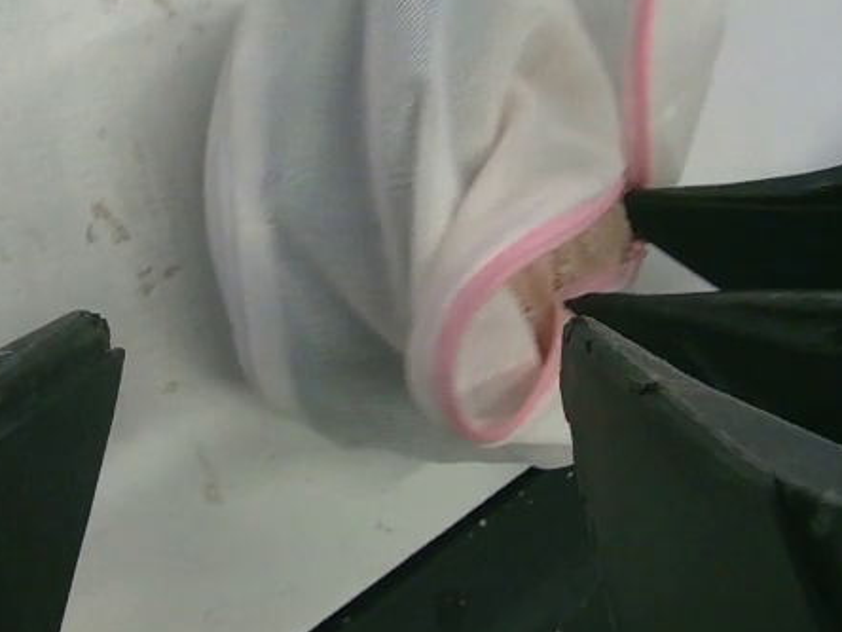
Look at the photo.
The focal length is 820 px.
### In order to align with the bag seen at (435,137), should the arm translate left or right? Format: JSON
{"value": "right"}

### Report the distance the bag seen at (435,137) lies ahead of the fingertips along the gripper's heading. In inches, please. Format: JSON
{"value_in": 2.0}

